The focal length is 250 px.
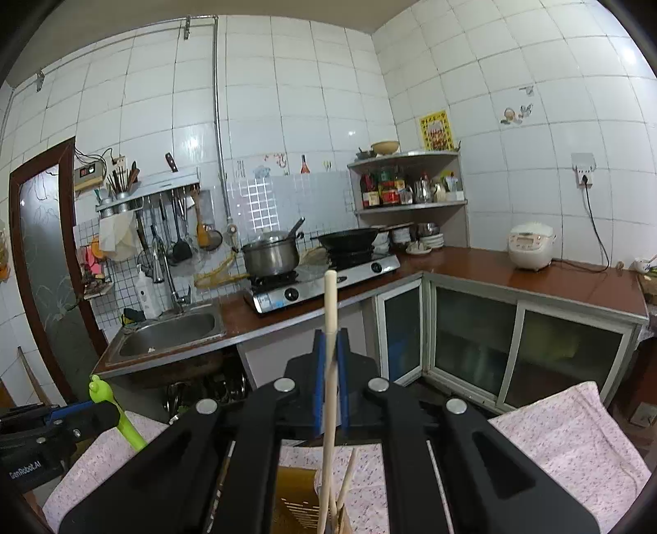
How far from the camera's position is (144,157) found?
0.998 metres

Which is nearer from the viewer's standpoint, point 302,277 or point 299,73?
point 302,277

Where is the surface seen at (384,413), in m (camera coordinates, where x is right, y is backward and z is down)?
(0.017, -0.069, 0.045)

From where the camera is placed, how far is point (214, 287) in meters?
1.263

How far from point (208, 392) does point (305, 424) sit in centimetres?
126.9

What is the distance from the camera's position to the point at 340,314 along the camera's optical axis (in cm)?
108.7

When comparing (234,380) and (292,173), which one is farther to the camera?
(292,173)

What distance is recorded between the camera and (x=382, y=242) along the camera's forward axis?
5.300ft

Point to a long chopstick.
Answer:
(330, 369)

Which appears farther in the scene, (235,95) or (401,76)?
(401,76)

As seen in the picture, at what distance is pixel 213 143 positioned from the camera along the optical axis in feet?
3.864

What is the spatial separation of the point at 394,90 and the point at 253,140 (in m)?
1.252

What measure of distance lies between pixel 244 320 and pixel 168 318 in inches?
17.85

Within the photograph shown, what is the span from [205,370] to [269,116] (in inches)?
55.02

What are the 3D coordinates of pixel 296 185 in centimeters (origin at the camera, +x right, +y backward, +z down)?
(-19.5, -145.6, -50.8)

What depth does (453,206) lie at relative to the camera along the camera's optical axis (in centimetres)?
154.3

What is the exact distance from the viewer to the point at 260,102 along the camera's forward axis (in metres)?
1.260

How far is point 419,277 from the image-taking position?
3.957 ft
